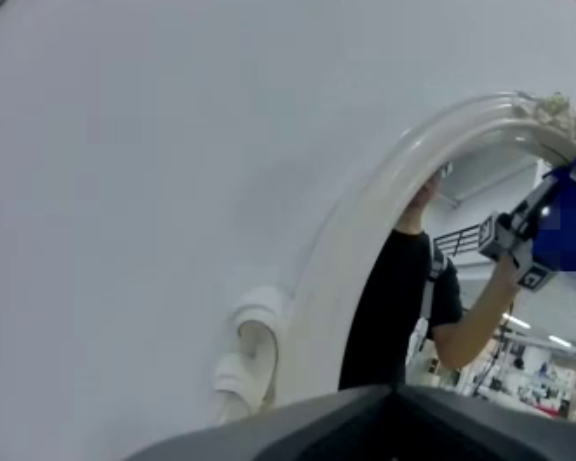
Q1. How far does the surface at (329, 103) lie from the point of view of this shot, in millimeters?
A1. 246 millimeters

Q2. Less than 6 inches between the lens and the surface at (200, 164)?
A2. no

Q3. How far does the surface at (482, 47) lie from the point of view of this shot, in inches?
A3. 9.9 inches

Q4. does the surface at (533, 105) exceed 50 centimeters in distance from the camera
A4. no

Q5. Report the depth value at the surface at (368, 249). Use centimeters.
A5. 20.5 centimeters

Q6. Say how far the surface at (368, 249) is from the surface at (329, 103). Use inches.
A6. 5.8 inches

